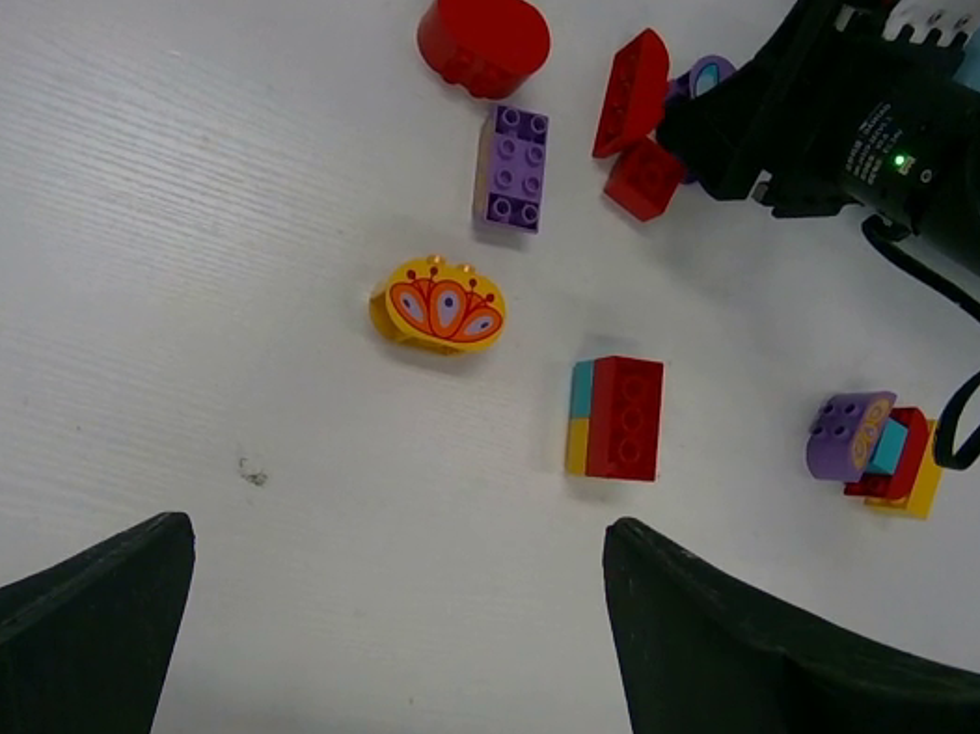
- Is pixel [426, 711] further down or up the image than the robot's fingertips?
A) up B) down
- B
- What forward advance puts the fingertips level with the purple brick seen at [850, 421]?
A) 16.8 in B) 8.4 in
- B
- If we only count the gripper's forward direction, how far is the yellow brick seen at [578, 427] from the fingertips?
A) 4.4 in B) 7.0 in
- B
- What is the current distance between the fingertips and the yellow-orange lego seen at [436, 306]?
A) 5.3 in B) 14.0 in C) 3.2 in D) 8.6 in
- D
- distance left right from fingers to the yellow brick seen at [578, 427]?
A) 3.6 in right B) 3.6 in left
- A
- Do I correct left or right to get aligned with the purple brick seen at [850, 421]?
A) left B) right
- B
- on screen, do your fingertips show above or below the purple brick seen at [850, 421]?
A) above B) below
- B
